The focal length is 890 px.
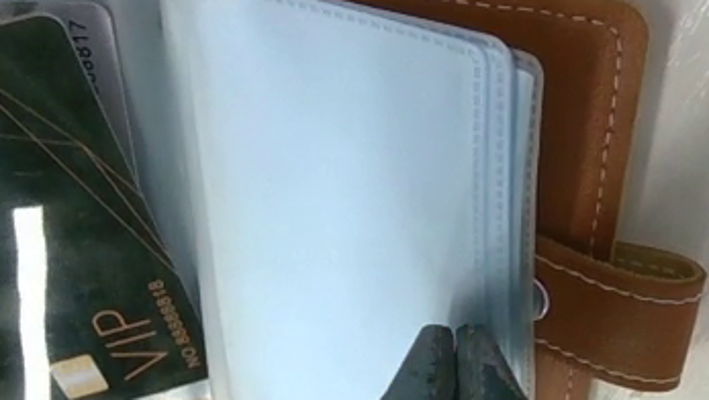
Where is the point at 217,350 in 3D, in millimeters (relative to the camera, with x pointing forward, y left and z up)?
(177, 26, -30)

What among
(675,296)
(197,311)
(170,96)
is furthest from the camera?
(197,311)

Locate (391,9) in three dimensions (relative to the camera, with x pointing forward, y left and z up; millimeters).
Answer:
(135, -6, 29)

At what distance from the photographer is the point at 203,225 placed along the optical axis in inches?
6.38

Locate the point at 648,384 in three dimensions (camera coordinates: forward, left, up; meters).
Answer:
(0.139, -0.048, -0.030)

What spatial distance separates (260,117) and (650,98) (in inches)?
2.41

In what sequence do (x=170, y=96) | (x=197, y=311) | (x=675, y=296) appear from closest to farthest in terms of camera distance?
(x=675, y=296) → (x=170, y=96) → (x=197, y=311)

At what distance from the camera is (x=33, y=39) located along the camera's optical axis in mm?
143

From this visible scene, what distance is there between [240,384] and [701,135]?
10.2 centimetres

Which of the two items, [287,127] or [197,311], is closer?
[287,127]

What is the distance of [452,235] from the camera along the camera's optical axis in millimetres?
137

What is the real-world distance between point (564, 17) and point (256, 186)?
0.059 meters

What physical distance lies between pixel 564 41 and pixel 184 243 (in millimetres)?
79

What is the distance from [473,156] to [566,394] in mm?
51

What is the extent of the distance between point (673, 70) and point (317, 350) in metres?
0.081

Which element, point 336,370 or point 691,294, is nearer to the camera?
point 691,294

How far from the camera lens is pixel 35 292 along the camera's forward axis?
0.545 ft

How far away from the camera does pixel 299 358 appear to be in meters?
0.168

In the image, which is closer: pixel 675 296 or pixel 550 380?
pixel 675 296

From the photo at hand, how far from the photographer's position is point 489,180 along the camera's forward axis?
12.9 centimetres

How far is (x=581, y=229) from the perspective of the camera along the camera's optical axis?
13.6 cm

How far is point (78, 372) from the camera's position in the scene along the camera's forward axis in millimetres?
176

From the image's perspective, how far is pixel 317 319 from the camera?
16.1 cm
